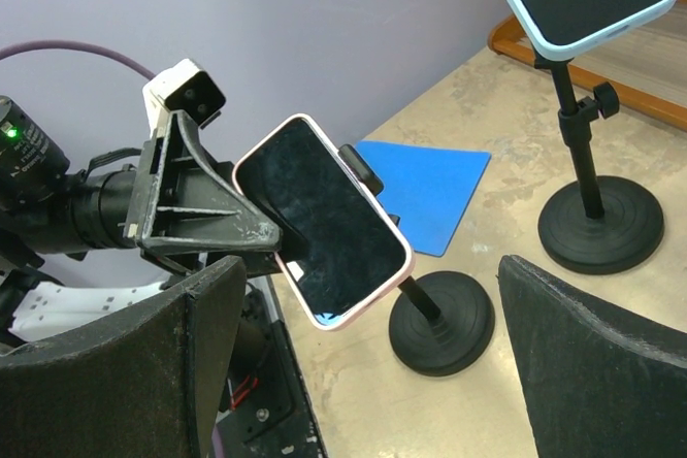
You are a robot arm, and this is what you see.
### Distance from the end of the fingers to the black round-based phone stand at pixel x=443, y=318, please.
31.4cm

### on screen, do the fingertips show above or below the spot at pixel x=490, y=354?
above

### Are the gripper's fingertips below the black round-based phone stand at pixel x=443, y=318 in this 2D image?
no

